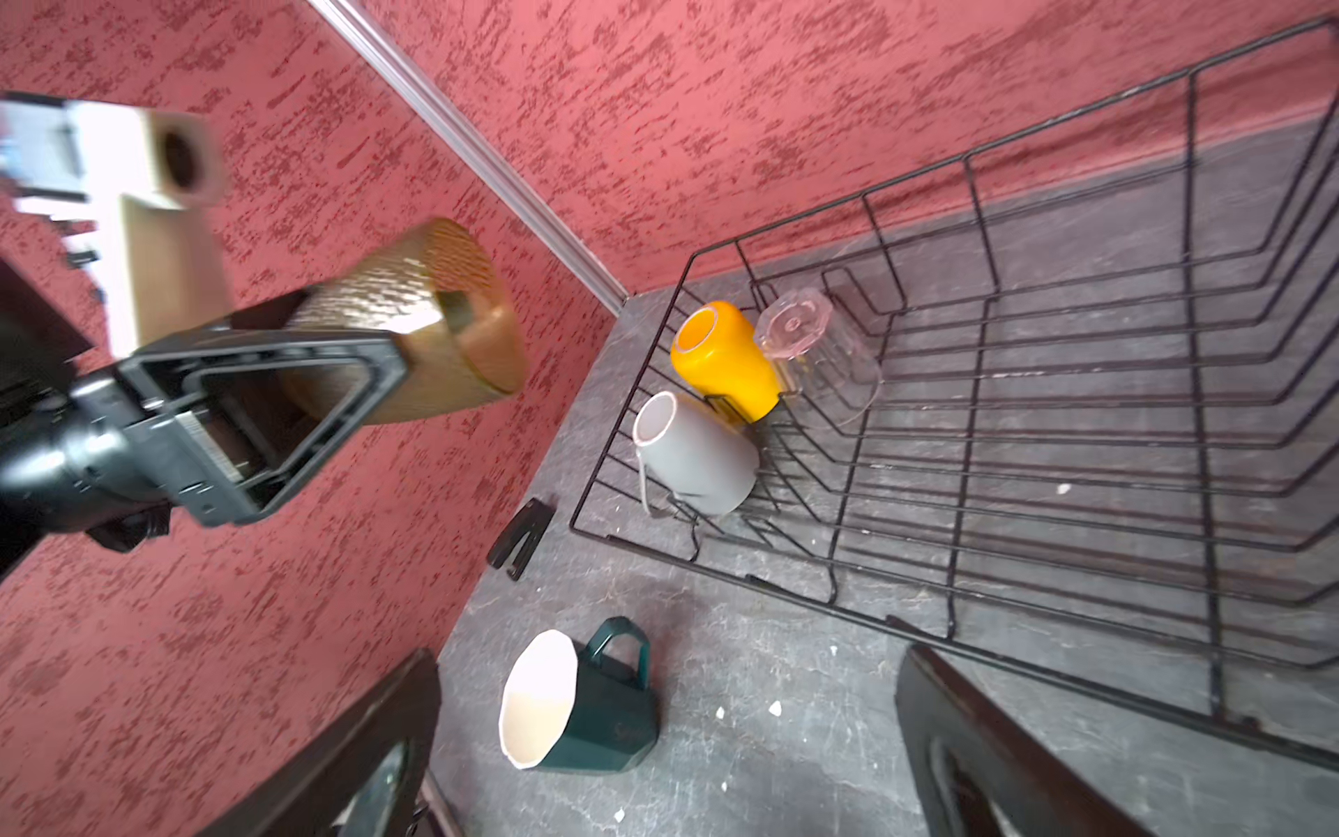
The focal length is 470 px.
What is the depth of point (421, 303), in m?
0.173
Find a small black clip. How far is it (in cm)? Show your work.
Position in the image: (518, 539)
Endpoints: (502, 568), (540, 500)
Size in the image = √((540 - 502)² + (568 - 500)²) = 78 px
Physical size ≈ 10.2 cm
Distance = focal length · physical size / size in the image = 470 · 10.2 / 78 = 61.5 cm
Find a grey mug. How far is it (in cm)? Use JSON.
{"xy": [695, 455], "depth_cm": 39.8}
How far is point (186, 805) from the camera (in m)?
0.548
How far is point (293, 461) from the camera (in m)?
0.176
